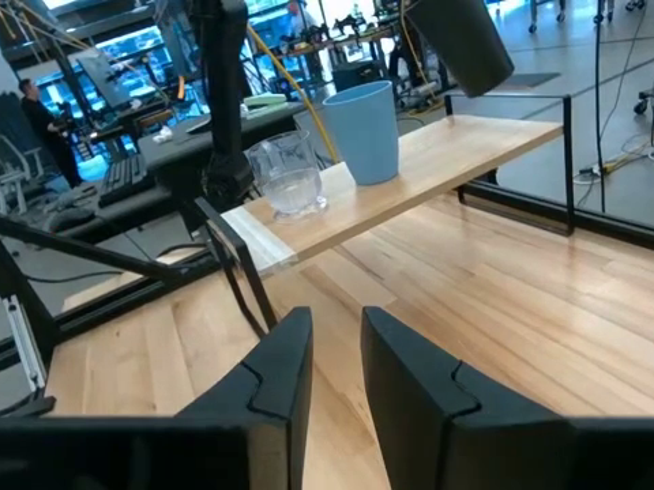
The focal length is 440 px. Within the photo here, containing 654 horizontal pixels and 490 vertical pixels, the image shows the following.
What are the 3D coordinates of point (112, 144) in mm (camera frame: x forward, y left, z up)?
(3267, 1637, 763)

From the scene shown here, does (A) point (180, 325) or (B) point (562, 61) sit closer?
(A) point (180, 325)

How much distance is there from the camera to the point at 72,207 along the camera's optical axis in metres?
1.121

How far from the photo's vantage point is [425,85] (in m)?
4.326

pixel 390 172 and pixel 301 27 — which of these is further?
pixel 301 27

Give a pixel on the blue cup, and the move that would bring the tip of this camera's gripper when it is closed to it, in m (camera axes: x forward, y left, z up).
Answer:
(364, 129), offset (0.381, -0.037, 0.146)

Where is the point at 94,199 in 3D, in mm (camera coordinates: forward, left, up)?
(1142, 621, 122)

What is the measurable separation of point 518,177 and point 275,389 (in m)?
2.717

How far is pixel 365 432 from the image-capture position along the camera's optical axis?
404mm

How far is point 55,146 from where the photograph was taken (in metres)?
3.455

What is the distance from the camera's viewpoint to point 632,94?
3087 mm

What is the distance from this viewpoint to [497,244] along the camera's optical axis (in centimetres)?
61.6

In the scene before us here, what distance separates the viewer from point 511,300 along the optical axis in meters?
0.511

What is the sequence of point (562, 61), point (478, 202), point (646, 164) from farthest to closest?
point (562, 61), point (646, 164), point (478, 202)

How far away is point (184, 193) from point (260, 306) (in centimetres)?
75.7

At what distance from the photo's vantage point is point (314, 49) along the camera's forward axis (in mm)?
4149

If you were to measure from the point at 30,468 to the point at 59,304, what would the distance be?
3.138ft

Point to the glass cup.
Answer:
(289, 177)

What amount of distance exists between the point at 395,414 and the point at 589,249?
56.1cm
